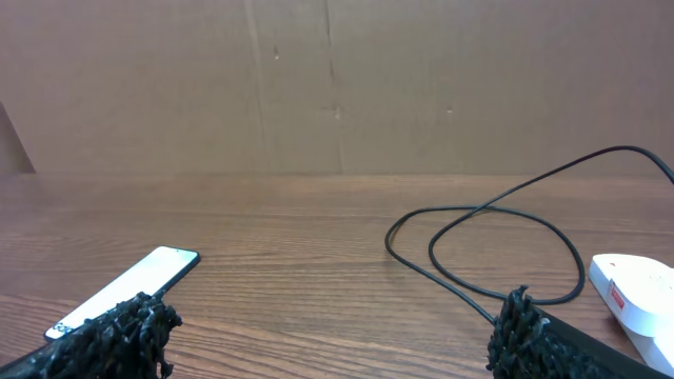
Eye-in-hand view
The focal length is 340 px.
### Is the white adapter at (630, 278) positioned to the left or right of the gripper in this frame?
right

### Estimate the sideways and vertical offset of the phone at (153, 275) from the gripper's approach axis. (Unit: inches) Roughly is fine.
left: 9 inches / down: 8 inches

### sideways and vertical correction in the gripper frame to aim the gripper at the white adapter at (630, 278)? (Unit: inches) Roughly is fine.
right: 10 inches / down: 5 inches

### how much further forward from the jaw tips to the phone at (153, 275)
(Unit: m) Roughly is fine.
0.26 meters

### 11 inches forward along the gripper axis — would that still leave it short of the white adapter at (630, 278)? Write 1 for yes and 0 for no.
0

